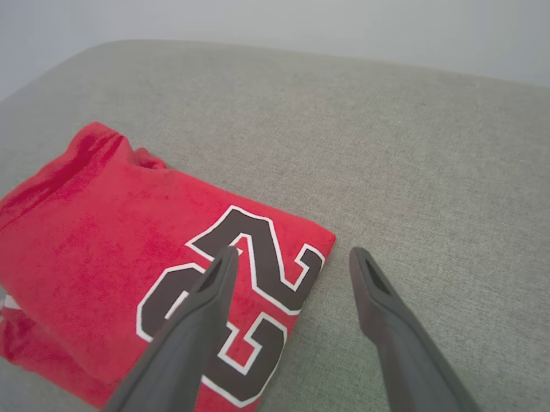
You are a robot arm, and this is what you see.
### How far is the point at (526, 357) from the garment at (95, 246)? Use a full sentence.
The point at (526, 357) and the garment at (95, 246) sit about 25.7cm from each other.

### Find the distance between the garment at (95, 246) and the camera. Use a full sentence.
From the viewpoint of this photo, the garment at (95, 246) is 18.1cm away.

### What is the depth value of the point at (526, 357)? Use a full sentence.
Along the camera's viewing axis, the point at (526, 357) is 14.1cm out.

### How far off is the point at (541, 309) from whoever took this picture? Use a full sentence.
The camera's distance to the point at (541, 309) comes out to 15.2cm.

### What is the distance between the camera and the point at (337, 313)? Use a full sentence.
Seen from the camera, the point at (337, 313) lies at a depth of 17.2cm.

### Give me the depth of the point at (236, 24). Use a full sentence.
The distance between the lens and the point at (236, 24) is 61.1cm.

### Is it more than 7cm from the camera to the point at (435, 325)?
Yes.

### How far back from the lens is the point at (85, 290)? Use a full sentence.
The point at (85, 290) has a depth from the camera of 16.5cm.

